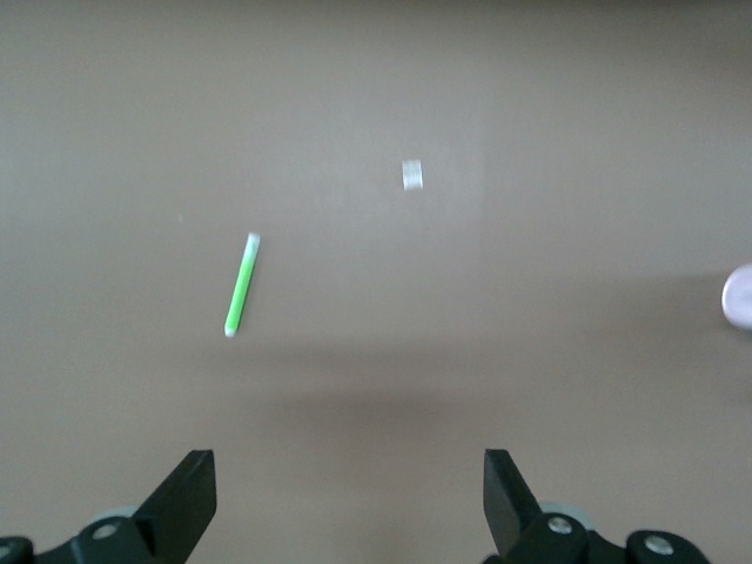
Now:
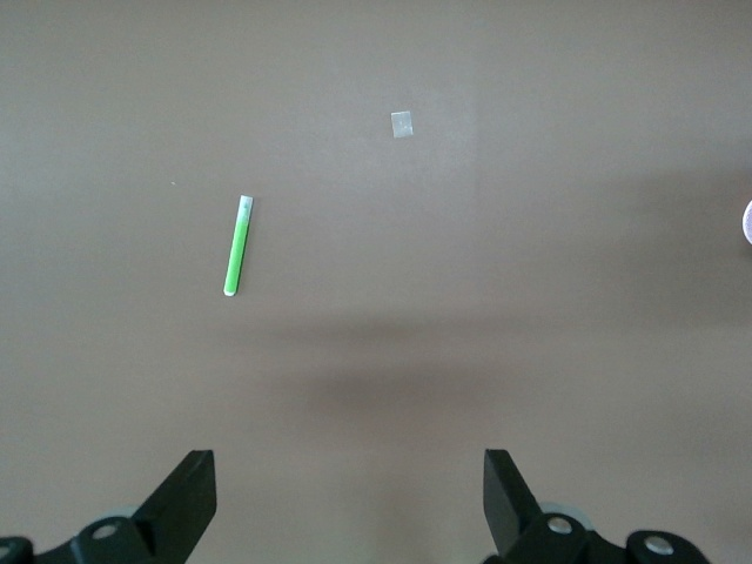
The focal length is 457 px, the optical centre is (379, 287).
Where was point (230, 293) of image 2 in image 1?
[231, 331]
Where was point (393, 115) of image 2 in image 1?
[404, 166]
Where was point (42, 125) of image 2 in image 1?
[52, 151]
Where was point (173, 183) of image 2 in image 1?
[181, 218]
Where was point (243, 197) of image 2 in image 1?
[251, 236]
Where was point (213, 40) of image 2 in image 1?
[233, 82]
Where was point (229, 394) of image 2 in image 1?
[221, 433]
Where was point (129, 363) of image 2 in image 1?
[118, 397]
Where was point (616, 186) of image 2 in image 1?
[611, 246]
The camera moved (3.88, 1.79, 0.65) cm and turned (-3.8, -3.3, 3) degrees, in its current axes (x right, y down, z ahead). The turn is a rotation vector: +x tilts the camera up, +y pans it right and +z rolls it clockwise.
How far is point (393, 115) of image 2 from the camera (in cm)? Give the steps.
Same point in image 1: (404, 166)
Lens distortion: small
Corrected for the turn = (404, 166) rotated by (3.8, 3.3, -3) degrees = (424, 130)
Disparity in x = 424 − 393 = 31 px
Pixels from centre = 424 − 379 = 45 px
Depth = (focal length × move right − pixels from centre × move ahead) ÷ disparity = (457 × 3.88 − 45 × 0.65) ÷ 31 = (1773.16 − 29.25) ÷ 31 = 1743.91 ÷ 31 = 56.3 cm
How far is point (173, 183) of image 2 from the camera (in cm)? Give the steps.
Same point in image 1: (181, 218)
Lens distortion: small
Corrected for the turn = (181, 218) rotated by (3.8, 3.3, -3) degrees = (205, 198)
Disparity in x = 205 − 173 = 32 px
Pixels from centre = 205 − 379 = -174 px
Depth = (focal length × move right − pixels from centre × move ahead) ÷ disparity = (457 × 3.88 − (-174) × 0.65) ÷ 32 = (1773.16 − (-113.1)) ÷ 32 = 1886.26 ÷ 32 = 58.9 cm
